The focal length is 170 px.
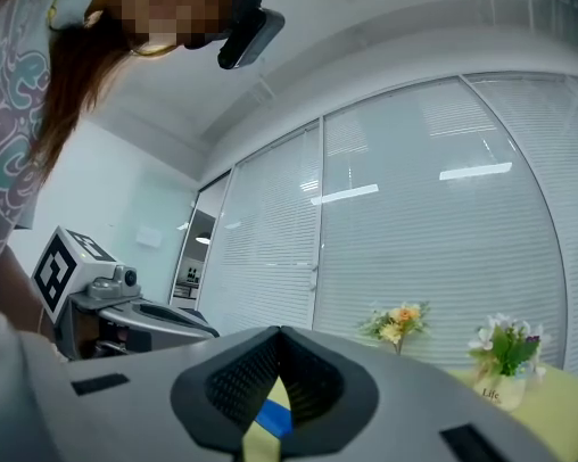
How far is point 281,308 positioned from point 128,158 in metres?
2.413

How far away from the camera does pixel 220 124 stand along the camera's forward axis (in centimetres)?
233.2

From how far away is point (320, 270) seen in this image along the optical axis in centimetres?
78.3

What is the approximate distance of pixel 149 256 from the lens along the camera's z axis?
1.627 metres

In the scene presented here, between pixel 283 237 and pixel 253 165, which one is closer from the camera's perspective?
pixel 283 237

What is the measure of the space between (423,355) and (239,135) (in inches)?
102.16

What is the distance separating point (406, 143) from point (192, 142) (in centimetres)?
275.1

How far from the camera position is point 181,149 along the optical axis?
214.1 cm

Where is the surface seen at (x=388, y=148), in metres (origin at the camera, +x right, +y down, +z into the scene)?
(0.522, -0.436, 0.798)

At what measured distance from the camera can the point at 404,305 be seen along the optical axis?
0.483 meters

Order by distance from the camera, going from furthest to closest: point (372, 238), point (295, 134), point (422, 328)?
point (295, 134) > point (372, 238) > point (422, 328)

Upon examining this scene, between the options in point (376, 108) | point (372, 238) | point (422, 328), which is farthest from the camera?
point (376, 108)

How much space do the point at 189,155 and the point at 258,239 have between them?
6.813 ft

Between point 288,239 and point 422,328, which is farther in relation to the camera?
point 288,239

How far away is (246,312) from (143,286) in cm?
150.9

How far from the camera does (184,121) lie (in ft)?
7.149

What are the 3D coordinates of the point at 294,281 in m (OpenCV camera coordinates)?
(0.027, 0.256, 0.844)

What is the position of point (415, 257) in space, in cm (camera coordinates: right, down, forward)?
(47.9, 9.4, 56.5)

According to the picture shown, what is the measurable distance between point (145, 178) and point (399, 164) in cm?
251.2

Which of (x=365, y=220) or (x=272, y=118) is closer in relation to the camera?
(x=365, y=220)

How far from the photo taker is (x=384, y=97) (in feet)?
3.078

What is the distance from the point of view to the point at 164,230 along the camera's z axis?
5.962 feet

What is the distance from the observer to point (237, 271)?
44.79 inches
